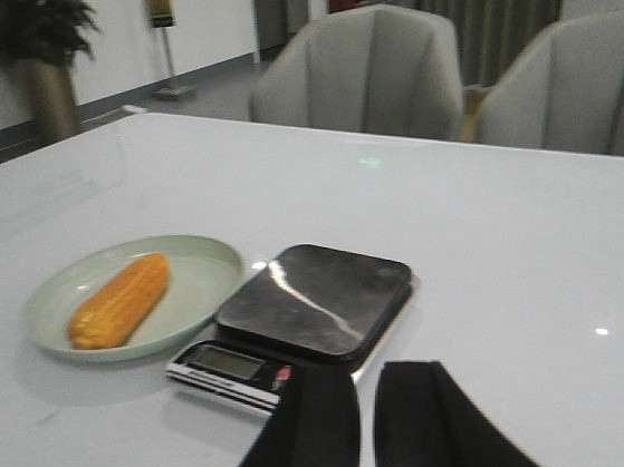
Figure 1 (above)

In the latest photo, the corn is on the left.
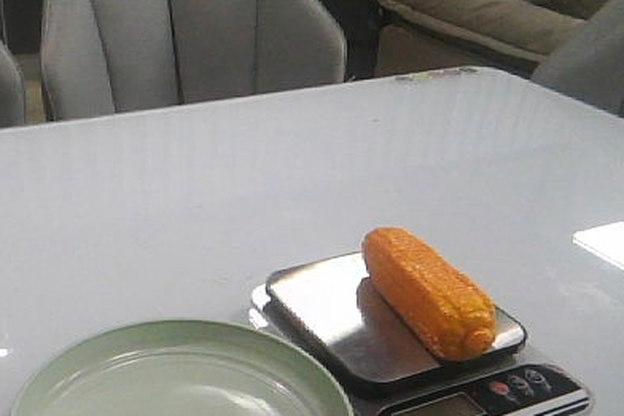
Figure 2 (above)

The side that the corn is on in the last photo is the right.
